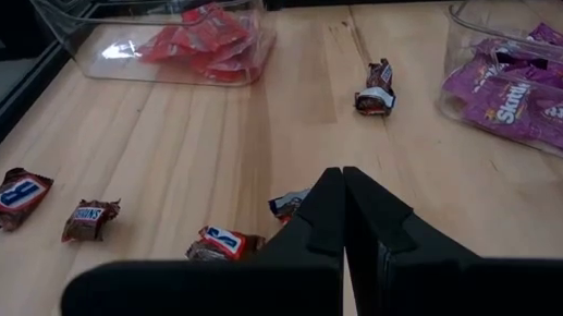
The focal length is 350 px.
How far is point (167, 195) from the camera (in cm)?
29.8
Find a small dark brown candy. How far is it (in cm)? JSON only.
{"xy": [375, 101], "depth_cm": 35.4}
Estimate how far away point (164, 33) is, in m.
0.44
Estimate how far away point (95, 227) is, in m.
0.26
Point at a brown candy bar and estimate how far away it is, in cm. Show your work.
Position in the image: (12, 203)
Edge pixels: (2, 181), (32, 211)
Span in the image = sqrt((32 - 2)^2 + (211 - 181)^2) = 42 px
Real span: about 3.4 cm
Depth = focal length * real span / span in the image = 350 * 3.4 / 42 = 28.3 cm
